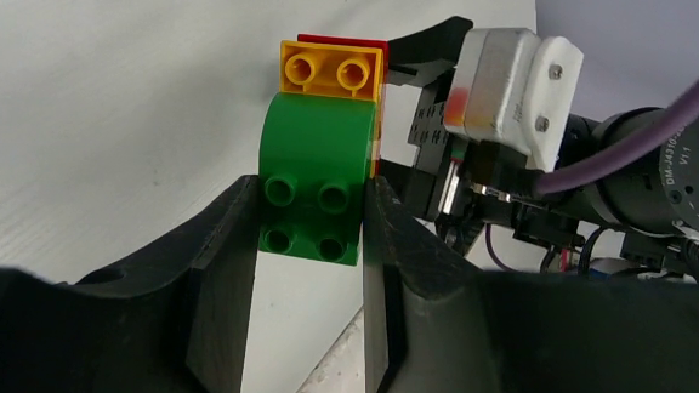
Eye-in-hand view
How wide is the green brick from the gripper's point of view? [centimeters] Answer: 3.0
Please tell me how long the green brick is. [centimeters] Answer: 4.8
Find the depth of the green brick. [centimeters] Answer: 13.7
